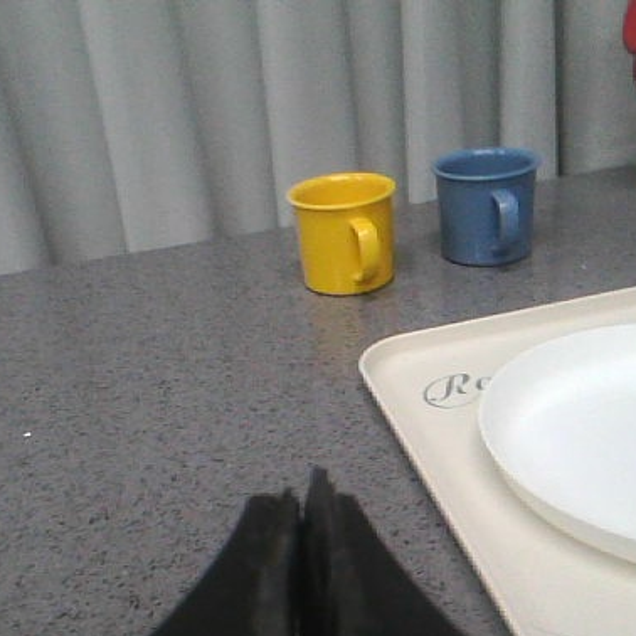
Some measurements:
Question: How far away from the viewer does the yellow mug seen at x=344, y=209 sit? [centimeters] Round it.
Answer: 56 cm

Question: Quick one: is the yellow mug seen at x=344, y=209 under 4 cm wide?
Answer: nope

